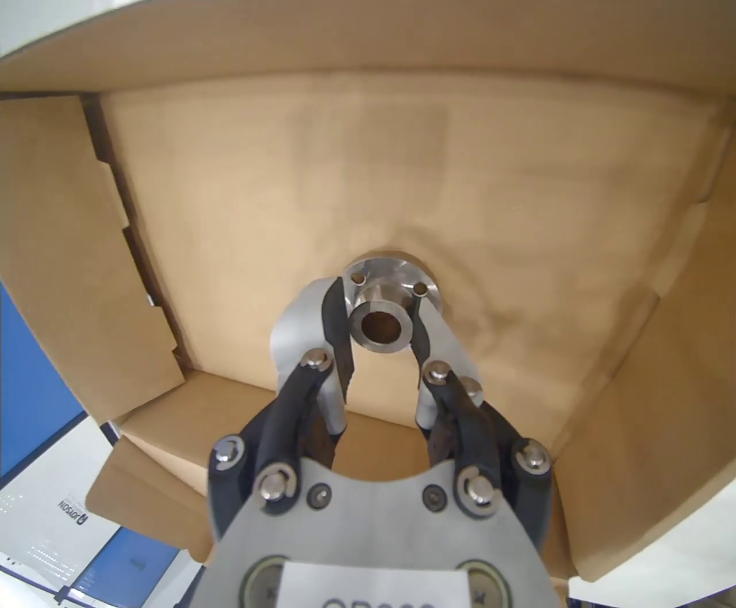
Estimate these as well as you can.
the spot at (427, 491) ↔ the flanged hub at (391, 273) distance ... 8.6 cm.
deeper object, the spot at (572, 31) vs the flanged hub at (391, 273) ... The flanged hub at (391, 273).
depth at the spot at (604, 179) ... 9.2 cm.
